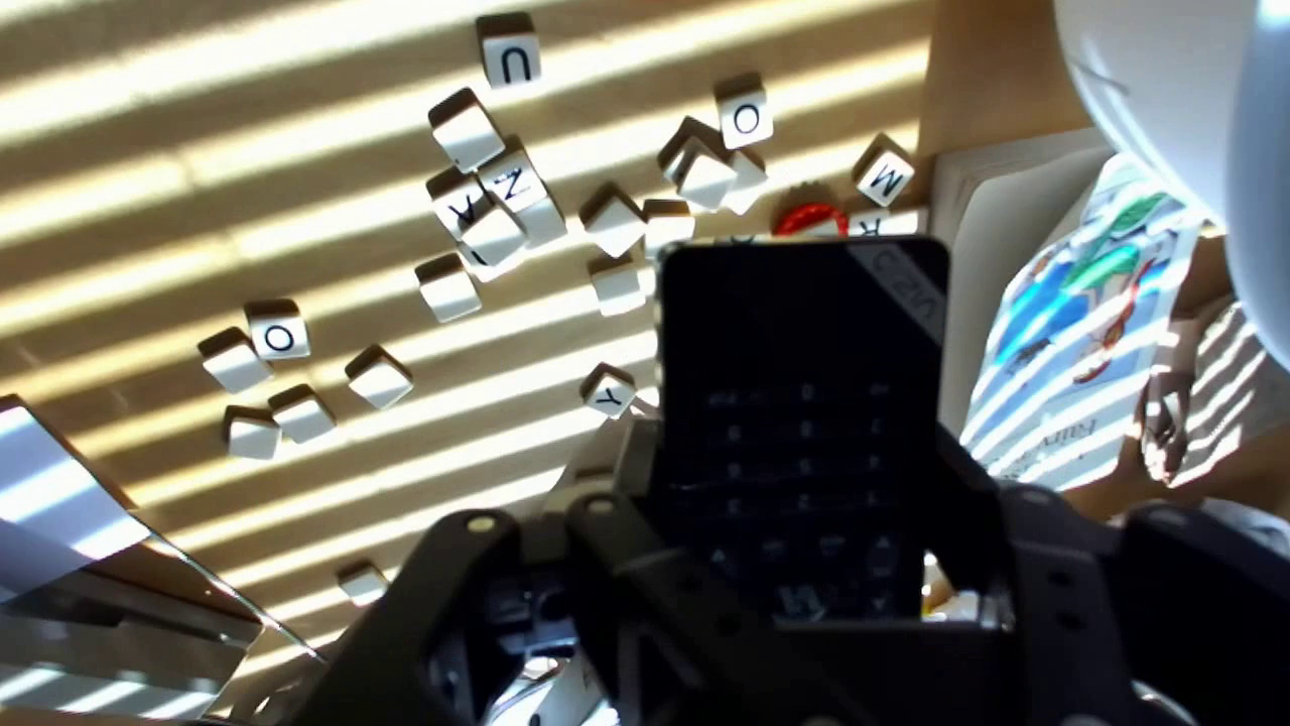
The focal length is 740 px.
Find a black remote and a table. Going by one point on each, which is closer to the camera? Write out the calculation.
Black remote: pixel (800, 322), depth ≈ 13.9 cm
Table: pixel (151, 232), depth ≈ 26.2 cm
Comparison: 13.9 < 26.2
Closer: black remote
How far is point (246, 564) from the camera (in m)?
0.354
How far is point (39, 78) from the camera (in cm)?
23.0
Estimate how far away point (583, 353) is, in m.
0.331
